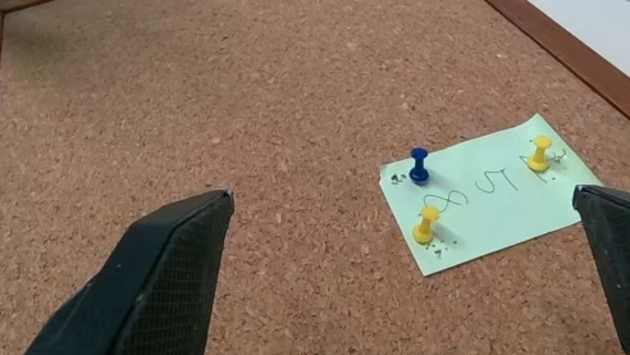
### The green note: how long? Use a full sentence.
The physical length of the green note comes to roughly 7.8 centimeters.

